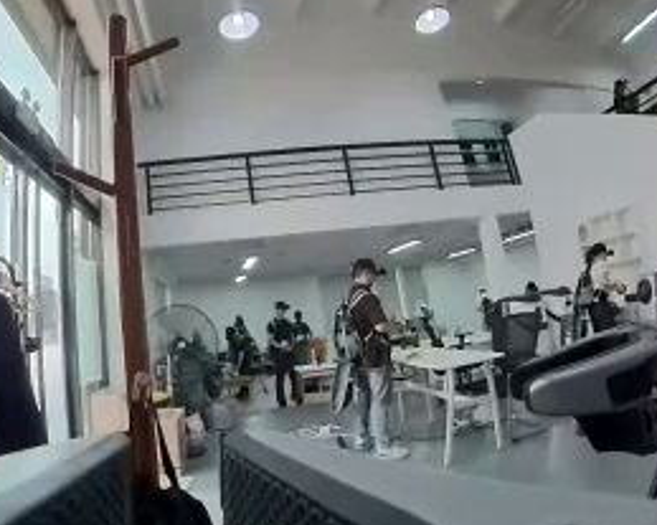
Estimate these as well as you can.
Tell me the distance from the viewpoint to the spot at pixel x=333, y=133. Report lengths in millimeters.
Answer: 5497 millimeters
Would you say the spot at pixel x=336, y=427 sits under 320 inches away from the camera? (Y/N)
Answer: Y
